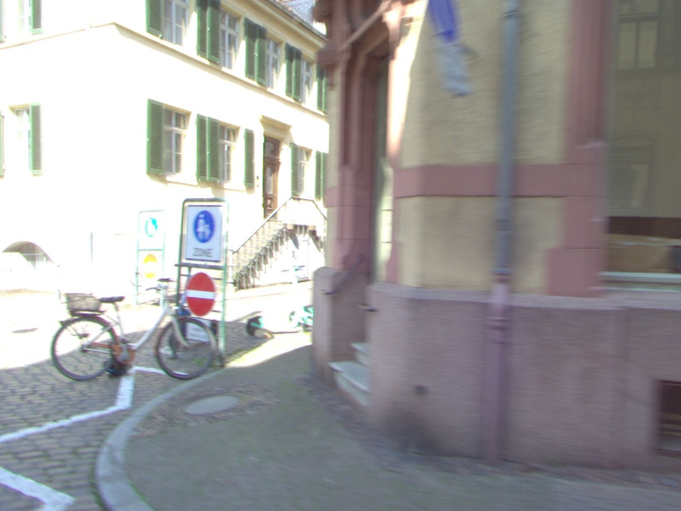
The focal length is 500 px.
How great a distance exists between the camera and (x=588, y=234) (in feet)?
10.0

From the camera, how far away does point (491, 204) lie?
3.27 m

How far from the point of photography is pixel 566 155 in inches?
122

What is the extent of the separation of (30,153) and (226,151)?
520 cm

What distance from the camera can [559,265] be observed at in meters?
3.12

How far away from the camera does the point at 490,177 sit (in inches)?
128

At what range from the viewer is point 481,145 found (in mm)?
3267

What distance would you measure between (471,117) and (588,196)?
916mm

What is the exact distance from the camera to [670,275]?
12.1 ft

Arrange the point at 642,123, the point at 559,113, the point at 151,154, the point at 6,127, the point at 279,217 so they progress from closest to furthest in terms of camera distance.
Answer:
1. the point at 559,113
2. the point at 642,123
3. the point at 151,154
4. the point at 6,127
5. the point at 279,217

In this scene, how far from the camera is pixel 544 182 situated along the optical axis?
10.3 feet

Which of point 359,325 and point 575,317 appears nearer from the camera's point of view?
point 575,317

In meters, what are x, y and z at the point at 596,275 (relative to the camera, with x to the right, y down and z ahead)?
(1.66, 0.12, 3.07)

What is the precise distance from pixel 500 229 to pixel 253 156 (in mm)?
14654

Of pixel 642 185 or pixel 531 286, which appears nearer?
pixel 531 286

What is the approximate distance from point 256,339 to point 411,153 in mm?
5377

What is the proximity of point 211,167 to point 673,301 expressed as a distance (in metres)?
13.9

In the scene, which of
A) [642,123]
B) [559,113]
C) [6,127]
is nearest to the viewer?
[559,113]

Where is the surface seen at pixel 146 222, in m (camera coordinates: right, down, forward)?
(-4.49, -0.74, 12.03)

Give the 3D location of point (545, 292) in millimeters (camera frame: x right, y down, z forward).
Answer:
(1355, 233, 3162)

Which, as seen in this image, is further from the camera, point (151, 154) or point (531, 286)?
point (151, 154)

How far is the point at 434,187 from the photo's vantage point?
3390 millimetres

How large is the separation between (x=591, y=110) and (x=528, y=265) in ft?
3.42
